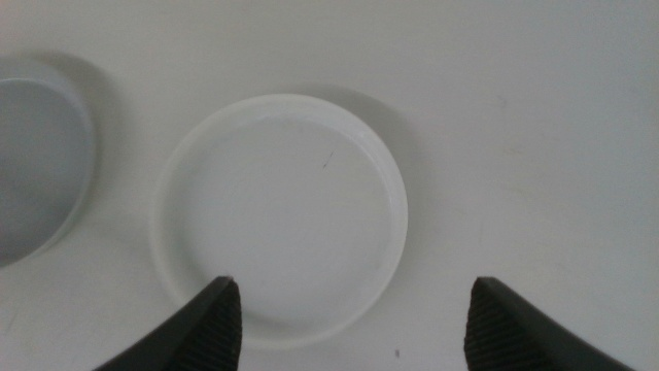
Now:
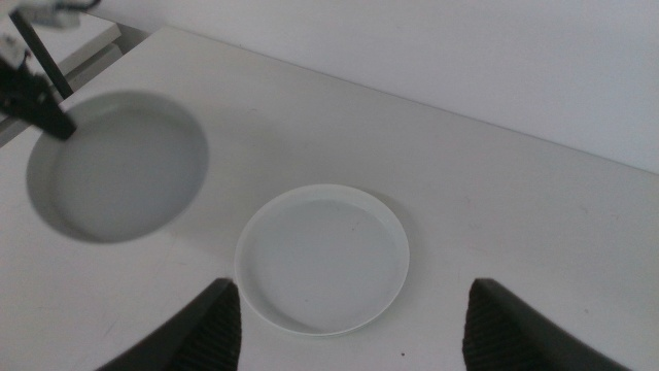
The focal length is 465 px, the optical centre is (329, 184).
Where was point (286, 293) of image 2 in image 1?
[234, 268]
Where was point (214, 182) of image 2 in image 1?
[119, 94]
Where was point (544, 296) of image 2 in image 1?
[604, 261]
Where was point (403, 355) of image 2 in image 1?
[397, 353]
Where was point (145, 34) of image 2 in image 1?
out of view
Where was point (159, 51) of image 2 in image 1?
out of view
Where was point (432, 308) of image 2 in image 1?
[440, 284]
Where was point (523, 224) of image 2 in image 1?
[582, 142]
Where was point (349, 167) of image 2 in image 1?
[317, 57]
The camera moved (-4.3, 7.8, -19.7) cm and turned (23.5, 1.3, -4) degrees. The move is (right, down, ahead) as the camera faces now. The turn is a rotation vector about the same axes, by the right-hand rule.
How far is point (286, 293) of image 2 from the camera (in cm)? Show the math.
In image 1: (234, 268)
Lens distortion: small
With the camera's turn undone = (234, 268) rotated by (-23.5, -1.3, 4) degrees = (190, 486)
Disparity in y = 486 - 293 = 193 px
Pixels from centre = 486 - 184 = 302 px
Depth = (focal length * move down - pixels from centre * move ahead) / disparity = (465 * 7.8 - 302 * (-19.7)) / 193 = (3627 - (-5949.4)) / 193 = 9576.4 / 193 = 49.6 cm
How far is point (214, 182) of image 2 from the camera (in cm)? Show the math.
In image 1: (119, 94)
Lens distortion: small
With the camera's turn undone = (119, 94) rotated by (-23.5, -1.3, 4) degrees = (106, 272)
Disparity in x = 106 - 214 = -108 px
Pixels from centre = 106 - 329 = -223 px
Depth = (focal length * move right - pixels from centre * move ahead) / disparity = (465 * (-4.3) - (-223) * (-19.7)) / (-108) = (-1999.5 - 4393.1) / (-108) = -6392.6 / (-108) = 59.2 cm
